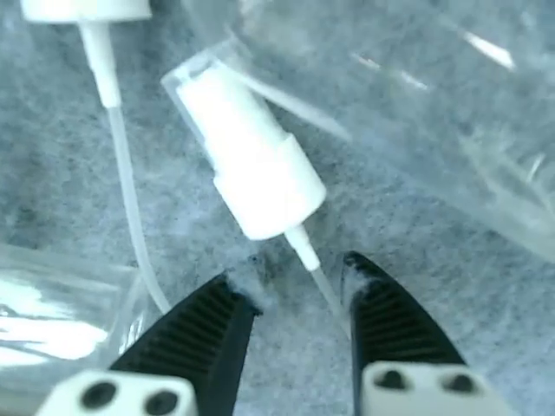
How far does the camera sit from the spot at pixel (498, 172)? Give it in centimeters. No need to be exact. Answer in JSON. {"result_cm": 12}
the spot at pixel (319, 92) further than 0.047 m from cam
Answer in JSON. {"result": true}
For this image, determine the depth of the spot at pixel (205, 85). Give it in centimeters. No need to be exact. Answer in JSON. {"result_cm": 11}
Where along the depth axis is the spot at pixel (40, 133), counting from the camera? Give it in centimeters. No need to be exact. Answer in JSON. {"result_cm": 12}
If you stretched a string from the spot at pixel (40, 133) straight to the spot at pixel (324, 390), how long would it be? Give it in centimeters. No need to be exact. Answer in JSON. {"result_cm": 14}
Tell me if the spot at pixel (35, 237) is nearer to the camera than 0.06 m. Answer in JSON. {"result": false}
